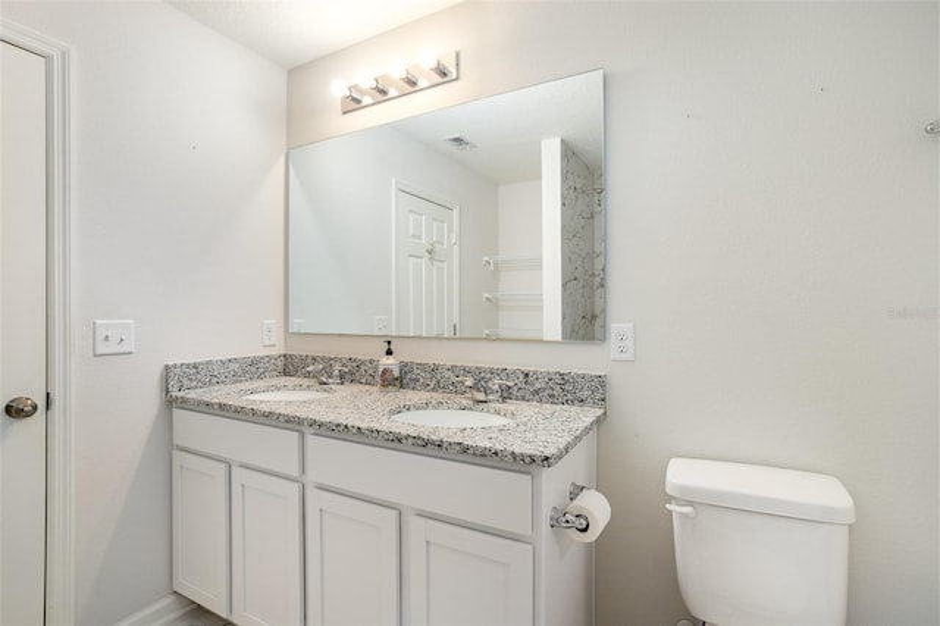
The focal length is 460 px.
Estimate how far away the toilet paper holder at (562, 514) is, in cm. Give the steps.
Edges: (572, 482), (572, 529)
True span ≈ 11.0 cm
Apparent span = 529 - 482 = 47 px
Distance from the camera = focal length * true span / apparent span = 460 * 11.0 / 47 = 107.7 cm
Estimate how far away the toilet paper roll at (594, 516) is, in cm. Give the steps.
Edges: (588, 488), (588, 543)
True span ≈ 13.0 cm
Apparent span = 543 - 488 = 55 px
Distance from the camera = focal length * true span / apparent span = 460 * 13.0 / 55 = 108.7 cm
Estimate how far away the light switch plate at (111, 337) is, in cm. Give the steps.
Edges: (92, 338), (135, 338)
True span ≈ 14.5 cm
Apparent span = 135 - 92 = 43 px
Distance from the camera = focal length * true span / apparent span = 460 * 14.5 / 43 = 155.1 cm
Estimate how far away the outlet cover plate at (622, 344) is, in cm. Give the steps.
Edges: (622, 322), (622, 361)
True span ≈ 12.2 cm
Apparent span = 361 - 322 = 39 px
Distance from the camera = focal length * true span / apparent span = 460 * 12.2 / 39 = 143.9 cm
